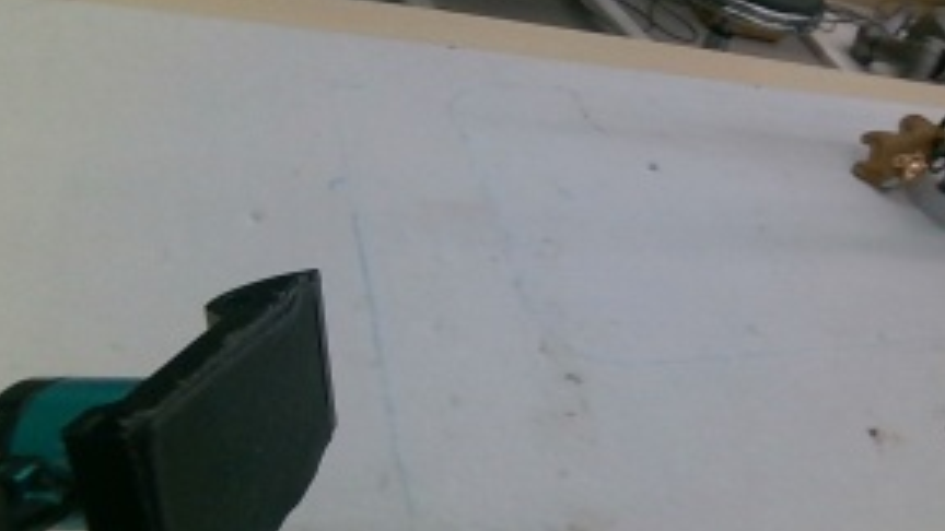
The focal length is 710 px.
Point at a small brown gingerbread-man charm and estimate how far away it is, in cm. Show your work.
Location: (907, 149)
Edge pixels: (867, 180), (928, 120)
Size in pixels = √((928 - 867)² + (180 - 120)²) = 86 px
Actual size ≈ 5.1 cm
Distance = focal length × actual size / size in pixels = 710 × 5.1 / 86 = 42.1 cm
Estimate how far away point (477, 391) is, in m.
0.218
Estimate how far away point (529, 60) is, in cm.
38.2
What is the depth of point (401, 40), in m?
0.356
